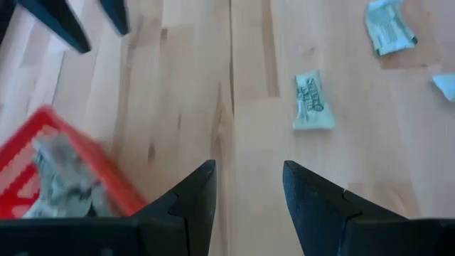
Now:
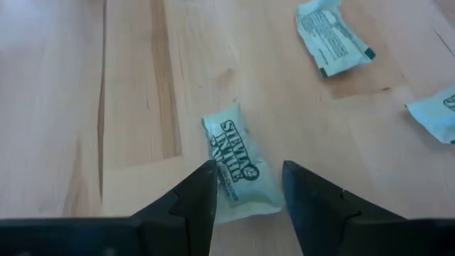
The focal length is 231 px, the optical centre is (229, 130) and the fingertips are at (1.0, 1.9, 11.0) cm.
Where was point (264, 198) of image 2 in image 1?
[324, 121]
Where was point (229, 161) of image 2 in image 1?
[307, 100]
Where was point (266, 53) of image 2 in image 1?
[339, 37]
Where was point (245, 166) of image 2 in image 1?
[316, 104]
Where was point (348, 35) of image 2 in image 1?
[401, 26]
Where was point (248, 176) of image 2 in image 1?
[317, 109]
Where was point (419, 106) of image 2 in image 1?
[441, 77]
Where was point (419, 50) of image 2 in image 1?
out of view
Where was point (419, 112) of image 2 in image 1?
[440, 81]
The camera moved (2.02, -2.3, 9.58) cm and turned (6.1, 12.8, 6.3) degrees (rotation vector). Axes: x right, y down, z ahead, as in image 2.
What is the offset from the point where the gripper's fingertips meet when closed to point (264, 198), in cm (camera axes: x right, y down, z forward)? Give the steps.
Match in image 1: (324, 121)
Lens distortion: small
With the camera's turn undone = (324, 121) rotated by (-6.1, -12.8, -6.3) degrees = (268, 138)
Parallax in y = 138 - 198 = -60 px
Pixels from centre = 138 - 130 = 8 px
Depth = (focal length × move down - pixels from centre × move ahead) / parallax = (231 × (-2.3) - 8 × 9.58) / (-60) = (-531.3 - 76.64) / (-60) = -607.94 / (-60) = 10.1 cm
Right of the camera = (x - centre x) × depth / focal length = (264 - 229) × 10.1 / 231 = 1.5 cm
Down from the camera = (y - centre y) × depth / focal length = (198 - 130) × 10.1 / 231 = 3.0 cm
From the fingertips = (right, down, depth) - fingertips = (1.5, 3.0, 10.1) - (1.0, 1.9, 11.0) = (0.5, 1.1, -0.9) cm
Between the fingers? yes
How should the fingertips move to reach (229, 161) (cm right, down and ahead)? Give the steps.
Match in image 1: (307, 100)
Lens distortion: small
With the camera's turn undone = (307, 100) rotated by (-6.1, -12.8, -6.3) degrees = (250, 120)
Parallax in y = 120 - 161 = -41 px
Pixels from centre = 120 - 130 = -10 px
Depth = (focal length × move down - pixels from centre × move ahead) / parallax = (231 × (-2.3) - (-10) × 9.58) / (-41) = (-531.3 - (-95.8)) / (-41) = -435.5 / (-41) = 10.6 cm
Right of the camera = (x - centre x) × depth / focal length = (229 - 229) × 10.6 / 231 = 0.0 cm
Down from the camera = (y - centre y) × depth / focal length = (161 - 130) × 10.6 / 231 = 1.4 cm
From the fingertips = (right, down, depth) - fingertips = (0.0, 1.4, 10.6) - (1.0, 1.9, 11.0) = (-1.0, -0.5, -0.4) cm
Between the fingers? yes
